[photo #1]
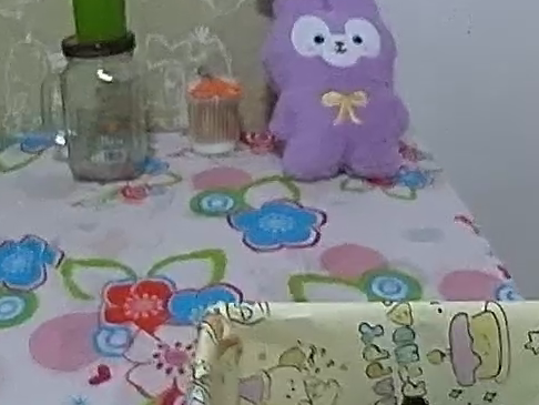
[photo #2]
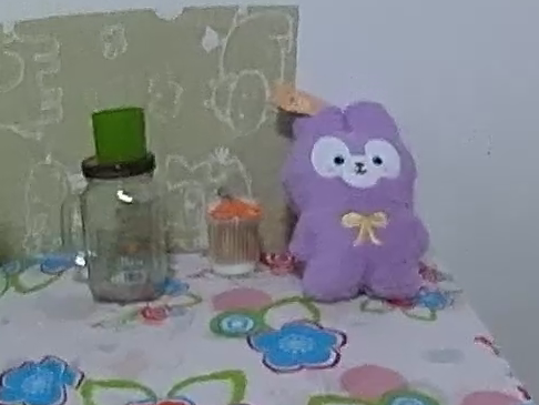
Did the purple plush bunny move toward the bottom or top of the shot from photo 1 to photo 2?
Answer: bottom
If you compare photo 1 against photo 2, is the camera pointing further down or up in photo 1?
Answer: down
